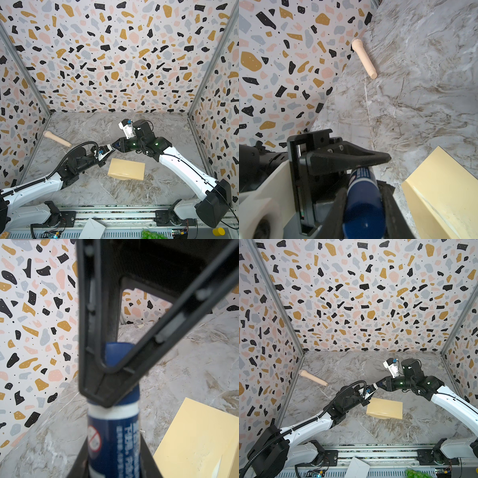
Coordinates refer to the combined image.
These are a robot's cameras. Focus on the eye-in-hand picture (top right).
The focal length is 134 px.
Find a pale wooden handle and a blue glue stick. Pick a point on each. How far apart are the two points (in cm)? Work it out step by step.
Pale wooden handle: at (364, 60), depth ≈ 52.2 cm
Blue glue stick: at (363, 207), depth ≈ 7.3 cm
Gap in the image plane ≈ 25.6 cm
Depth gap = 52.2 − 7.3 = 44.9 cm
Distance = √(gap in the image plane² + depth gap²) = √(25.6² + 44.9²) = 51.7 cm
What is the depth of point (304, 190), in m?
0.14
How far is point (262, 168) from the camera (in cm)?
17.8
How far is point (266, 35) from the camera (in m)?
0.50
